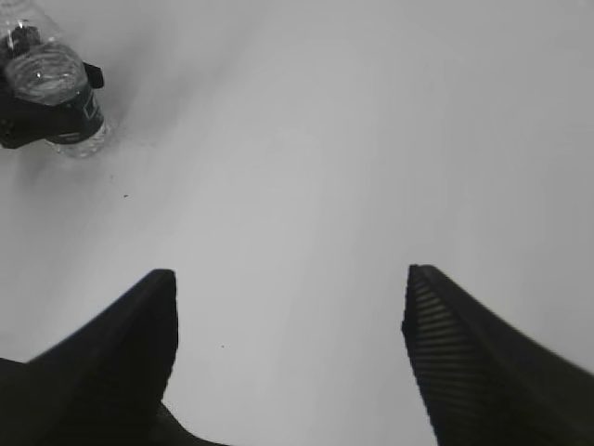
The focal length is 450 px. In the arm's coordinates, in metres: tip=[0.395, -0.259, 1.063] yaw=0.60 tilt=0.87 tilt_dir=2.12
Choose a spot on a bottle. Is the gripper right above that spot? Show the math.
Bottle: at (58, 88)
Spot straight below the gripper: (267, 383)
Offset right in the picture ~ -0.181 m
Offset up in the picture ~ 0.229 m
Picture right, in the arm's axes = (cos(yaw), sin(yaw)) = (cos(0.60), sin(0.60)) = (0.825, 0.565)
Picture up, in the arm's axes = (-sin(yaw), cos(yaw)) = (-0.565, 0.825)
Move = offset right * picture right + offset up * picture up = -0.181 * (0.825, 0.565) + 0.229 * (-0.565, 0.825) = (-0.279, 0.087) m
Goal = tip + move = (0.395, -0.259) + (-0.279, 0.087) = (0.116, -0.172) m
Length of the move = sqrt((-0.279)**2 + 0.087**2) = 0.292 m
Lined up (within 0.02 m)? 0.292 >= 0.02, so no
